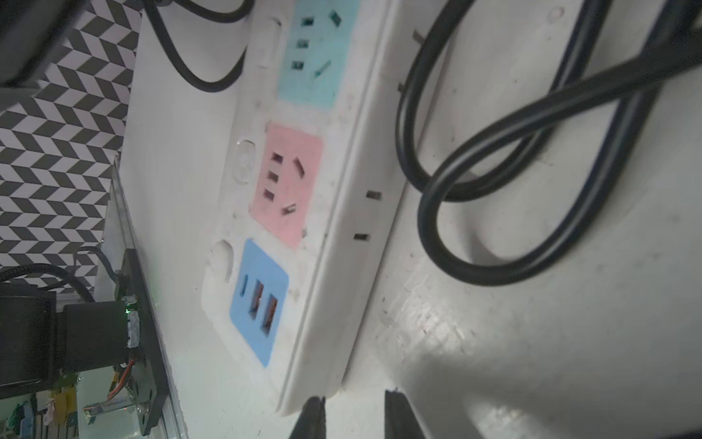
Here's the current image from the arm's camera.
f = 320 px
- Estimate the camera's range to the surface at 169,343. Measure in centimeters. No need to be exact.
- I'd say 25 centimeters.
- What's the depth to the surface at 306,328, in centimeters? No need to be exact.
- The camera is 10 centimeters from the surface at 306,328.
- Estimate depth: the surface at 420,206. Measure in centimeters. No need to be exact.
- It's about 8 centimeters away.
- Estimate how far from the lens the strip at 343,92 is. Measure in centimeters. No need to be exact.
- The strip at 343,92 sits about 9 centimeters away.
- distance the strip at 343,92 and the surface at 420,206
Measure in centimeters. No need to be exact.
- I get 4 centimeters.
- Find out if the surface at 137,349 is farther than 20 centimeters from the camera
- yes
